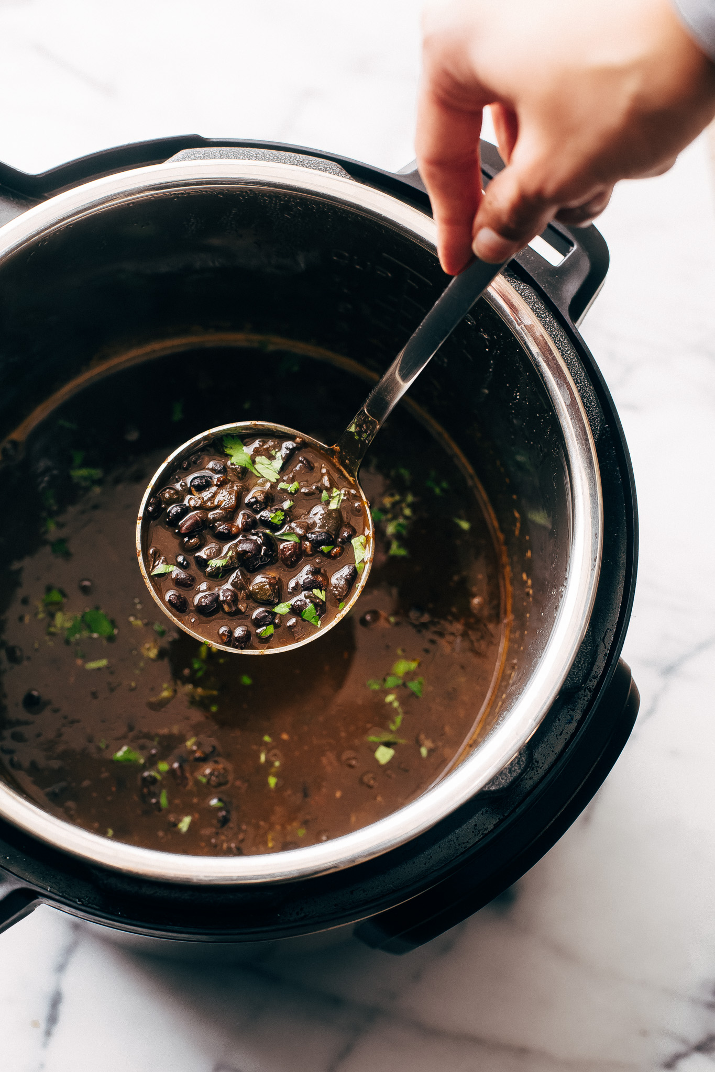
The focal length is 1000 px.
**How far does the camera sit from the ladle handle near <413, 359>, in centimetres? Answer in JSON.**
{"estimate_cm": 37.3}

